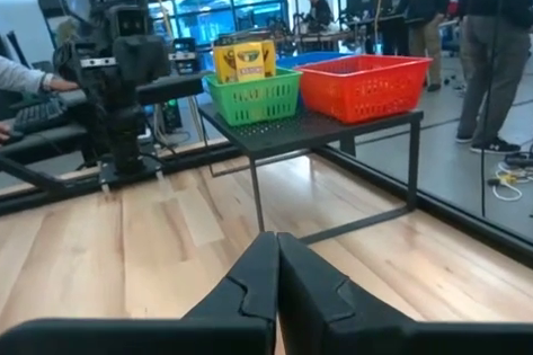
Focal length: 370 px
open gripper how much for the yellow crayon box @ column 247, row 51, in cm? ~3.4 cm.
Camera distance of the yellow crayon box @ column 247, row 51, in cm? ~46.1 cm.
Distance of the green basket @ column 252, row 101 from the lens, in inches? ~18.2 in.
